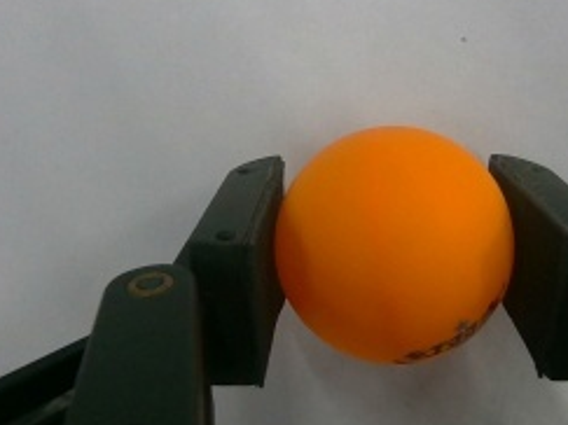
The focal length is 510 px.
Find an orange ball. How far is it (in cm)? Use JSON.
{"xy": [396, 244], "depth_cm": 7.5}
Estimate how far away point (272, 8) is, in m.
0.109
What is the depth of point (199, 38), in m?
0.109
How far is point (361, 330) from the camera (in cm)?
8.0
